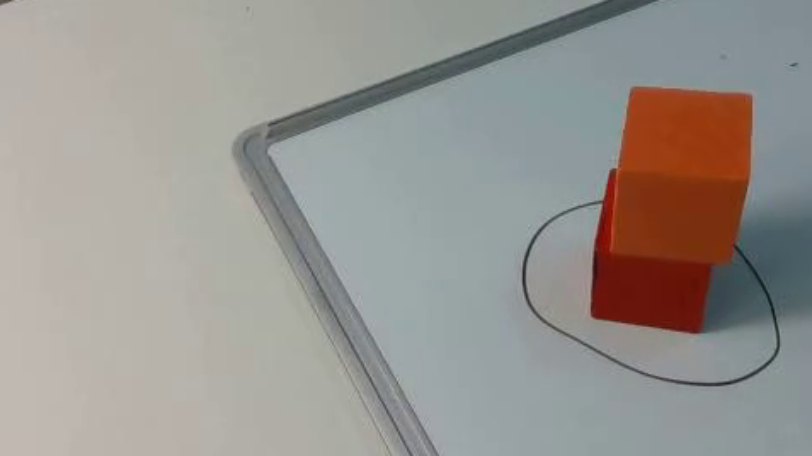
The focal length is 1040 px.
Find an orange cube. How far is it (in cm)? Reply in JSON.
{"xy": [685, 155], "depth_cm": 40.0}
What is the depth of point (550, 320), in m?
0.478
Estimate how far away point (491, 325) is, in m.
0.480
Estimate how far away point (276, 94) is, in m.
0.615
